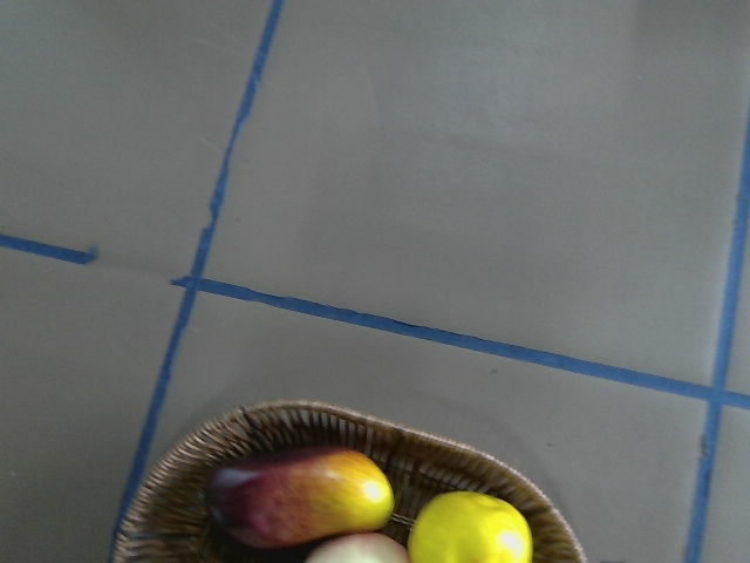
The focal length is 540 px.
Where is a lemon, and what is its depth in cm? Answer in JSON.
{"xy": [464, 527], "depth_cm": 31.3}
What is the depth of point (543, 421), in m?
0.395
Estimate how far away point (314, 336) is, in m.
0.416
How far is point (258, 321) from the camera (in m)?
0.421
